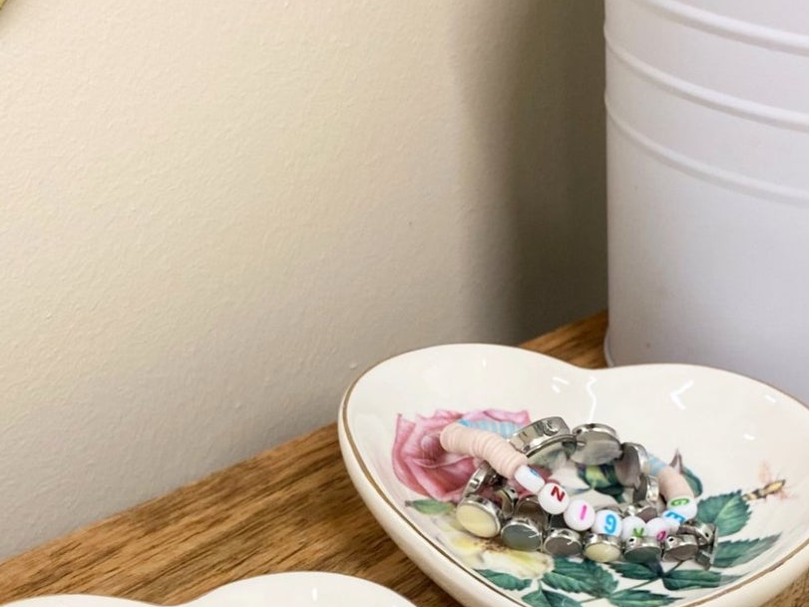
Looking through the camera, the beaded bracelet at pixel x=567, y=513 is about 46.1 centimeters away.
From the lens, point x=787, y=66 is about 46.3 centimeters away.
The distance separating the beaded bracelet at pixel x=567, y=513 and point x=513, y=502 is roughly 1.5 centimeters.
The camera is separated from point x=646, y=489 by 48.2 centimeters.
The photo places point x=513, y=502 at a depth of 47.0 centimeters.
The camera is separated from point x=97, y=47 by 48.3 centimeters.
